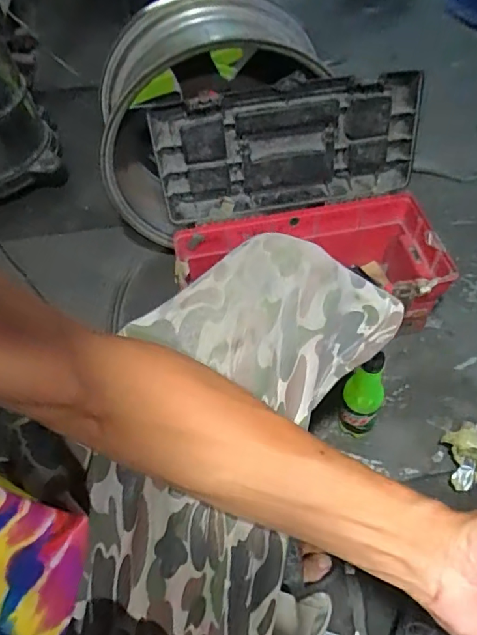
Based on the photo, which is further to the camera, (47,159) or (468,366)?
(47,159)

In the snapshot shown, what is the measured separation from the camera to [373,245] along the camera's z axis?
898mm

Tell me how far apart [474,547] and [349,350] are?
0.586 ft

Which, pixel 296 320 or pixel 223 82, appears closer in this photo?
pixel 296 320

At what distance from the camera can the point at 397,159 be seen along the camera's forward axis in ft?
2.709

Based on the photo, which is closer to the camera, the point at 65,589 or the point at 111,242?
the point at 65,589

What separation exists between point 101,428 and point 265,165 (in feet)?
1.921

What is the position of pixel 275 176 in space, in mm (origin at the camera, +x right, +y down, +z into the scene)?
(63, -236, 810)

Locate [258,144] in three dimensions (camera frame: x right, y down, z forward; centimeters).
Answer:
(3.3, -29.1, 80.8)

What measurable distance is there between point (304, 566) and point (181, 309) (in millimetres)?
424

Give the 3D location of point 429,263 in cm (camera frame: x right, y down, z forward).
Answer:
(31.8, -9.0, 80.2)

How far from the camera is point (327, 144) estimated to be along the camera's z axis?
0.804 meters

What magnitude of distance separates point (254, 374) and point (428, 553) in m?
0.161

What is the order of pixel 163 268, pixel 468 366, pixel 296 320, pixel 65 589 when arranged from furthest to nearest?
1. pixel 163 268
2. pixel 468 366
3. pixel 296 320
4. pixel 65 589

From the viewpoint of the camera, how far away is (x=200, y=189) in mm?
823

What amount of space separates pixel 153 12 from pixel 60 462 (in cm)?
75.0

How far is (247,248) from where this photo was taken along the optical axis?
15.80 inches

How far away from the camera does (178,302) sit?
40.4 centimetres

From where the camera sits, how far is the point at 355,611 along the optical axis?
0.641 meters

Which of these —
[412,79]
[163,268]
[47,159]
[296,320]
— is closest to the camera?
[296,320]

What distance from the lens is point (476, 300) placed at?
0.913 m

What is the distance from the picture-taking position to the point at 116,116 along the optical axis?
76.1 cm

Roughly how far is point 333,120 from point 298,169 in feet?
0.344
